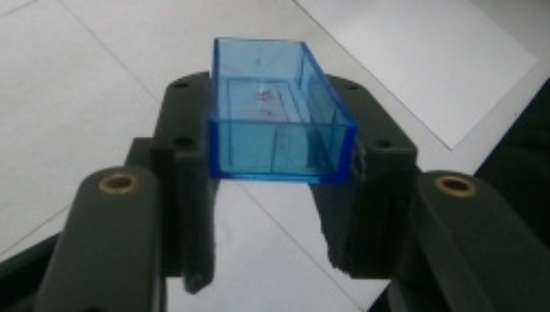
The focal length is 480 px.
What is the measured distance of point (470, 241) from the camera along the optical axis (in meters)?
0.07

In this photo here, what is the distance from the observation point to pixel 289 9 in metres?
0.26

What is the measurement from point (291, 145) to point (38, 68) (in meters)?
0.15

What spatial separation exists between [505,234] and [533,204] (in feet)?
0.68

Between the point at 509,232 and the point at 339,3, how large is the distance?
8.76 inches

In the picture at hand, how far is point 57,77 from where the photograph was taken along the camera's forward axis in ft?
0.64

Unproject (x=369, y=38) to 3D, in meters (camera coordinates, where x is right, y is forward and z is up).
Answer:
(0.051, 0.266, 0.064)

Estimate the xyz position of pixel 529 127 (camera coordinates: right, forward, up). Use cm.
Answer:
(14.9, 29.5, 1.7)

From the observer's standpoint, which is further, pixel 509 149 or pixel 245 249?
pixel 509 149

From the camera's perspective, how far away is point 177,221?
0.279 ft

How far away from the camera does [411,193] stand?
3.55 inches

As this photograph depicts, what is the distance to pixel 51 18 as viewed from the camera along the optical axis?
8.23 inches

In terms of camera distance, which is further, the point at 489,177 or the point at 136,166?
the point at 489,177

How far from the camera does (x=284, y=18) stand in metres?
0.25

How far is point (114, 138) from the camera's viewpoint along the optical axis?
0.19m

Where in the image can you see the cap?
(282,114)

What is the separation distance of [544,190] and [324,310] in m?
0.15

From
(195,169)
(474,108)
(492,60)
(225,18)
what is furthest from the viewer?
(492,60)
